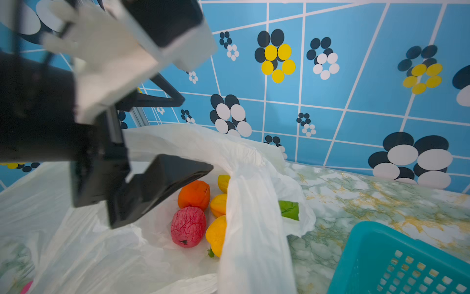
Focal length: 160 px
depth of pixel (x=118, y=42) ... 86 mm.
camera range to pixel (x=319, y=90) ... 404 mm.
measured depth of pixel (x=99, y=101) ... 89 mm.
pixel (x=107, y=89) distance from pixel (x=108, y=109) ... 17 mm.
pixel (x=198, y=11) z-depth ... 86 mm.
